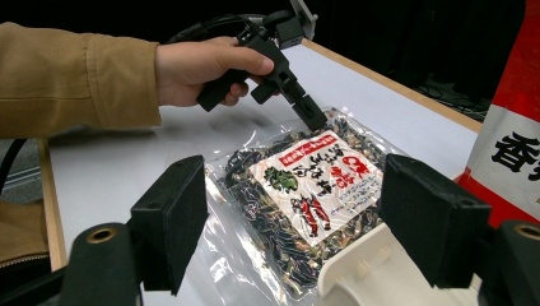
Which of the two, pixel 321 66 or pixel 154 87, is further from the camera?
pixel 321 66

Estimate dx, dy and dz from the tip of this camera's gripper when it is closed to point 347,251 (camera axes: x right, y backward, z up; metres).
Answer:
(0.043, -0.074, -0.060)

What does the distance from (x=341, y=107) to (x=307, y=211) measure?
0.226m

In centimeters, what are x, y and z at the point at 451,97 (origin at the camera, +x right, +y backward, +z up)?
(124.3, -188.0, 38.0)

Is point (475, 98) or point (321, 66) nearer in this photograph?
point (321, 66)

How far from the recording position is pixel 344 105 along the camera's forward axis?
0.440 metres

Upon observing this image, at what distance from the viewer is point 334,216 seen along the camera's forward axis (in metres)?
0.260

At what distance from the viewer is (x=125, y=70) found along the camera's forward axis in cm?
29.2

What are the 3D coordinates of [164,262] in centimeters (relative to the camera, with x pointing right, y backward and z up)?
(-2.5, -6.7, -2.6)

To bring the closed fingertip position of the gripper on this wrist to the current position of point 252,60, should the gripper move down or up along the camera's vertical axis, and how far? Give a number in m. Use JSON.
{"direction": "up", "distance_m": 0.103}

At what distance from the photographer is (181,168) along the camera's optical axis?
8.6cm

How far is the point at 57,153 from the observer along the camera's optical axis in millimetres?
330

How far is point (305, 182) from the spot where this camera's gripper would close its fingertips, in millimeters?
178

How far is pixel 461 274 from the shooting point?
0.234 ft

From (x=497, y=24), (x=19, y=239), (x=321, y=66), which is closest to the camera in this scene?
(x=19, y=239)

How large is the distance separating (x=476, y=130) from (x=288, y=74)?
326 millimetres

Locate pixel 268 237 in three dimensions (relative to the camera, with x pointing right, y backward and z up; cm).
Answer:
(-0.1, -24.1, -7.4)

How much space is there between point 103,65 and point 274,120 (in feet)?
0.711

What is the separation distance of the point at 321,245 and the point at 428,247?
17.0cm

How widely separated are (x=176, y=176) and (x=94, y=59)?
0.276 metres

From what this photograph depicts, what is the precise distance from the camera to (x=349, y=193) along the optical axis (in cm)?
28.1

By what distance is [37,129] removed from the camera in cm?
30.4

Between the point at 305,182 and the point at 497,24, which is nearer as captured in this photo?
the point at 305,182

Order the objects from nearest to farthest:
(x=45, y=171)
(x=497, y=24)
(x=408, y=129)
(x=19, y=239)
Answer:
(x=19, y=239), (x=45, y=171), (x=408, y=129), (x=497, y=24)

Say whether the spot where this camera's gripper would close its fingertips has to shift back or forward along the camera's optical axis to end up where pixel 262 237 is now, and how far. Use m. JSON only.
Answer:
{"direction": "forward", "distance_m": 0.129}

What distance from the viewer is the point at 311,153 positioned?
31.5cm

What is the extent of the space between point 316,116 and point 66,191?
0.921ft
